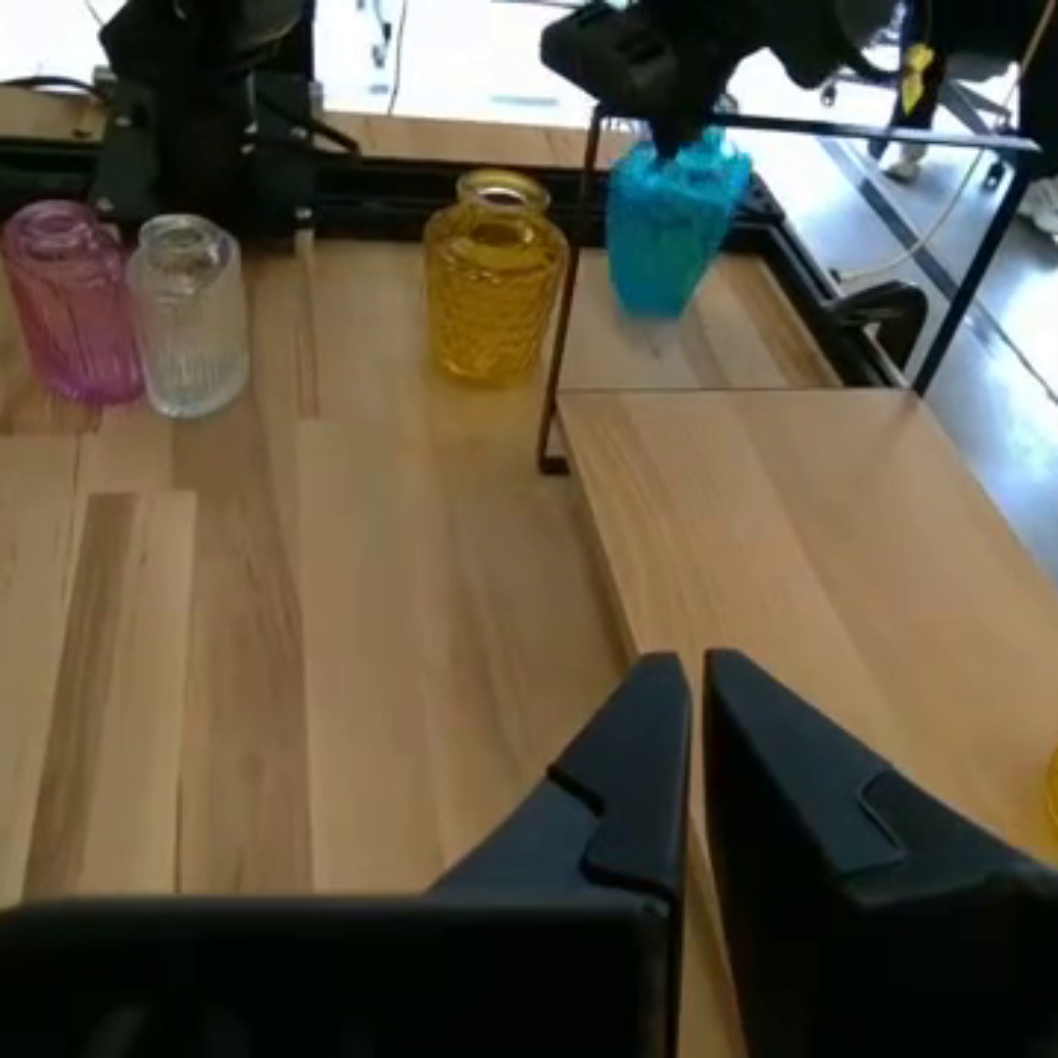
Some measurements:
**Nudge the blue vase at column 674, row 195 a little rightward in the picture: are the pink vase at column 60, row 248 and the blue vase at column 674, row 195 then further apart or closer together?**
Further apart.

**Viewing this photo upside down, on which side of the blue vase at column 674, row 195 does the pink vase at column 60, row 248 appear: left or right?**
Right.

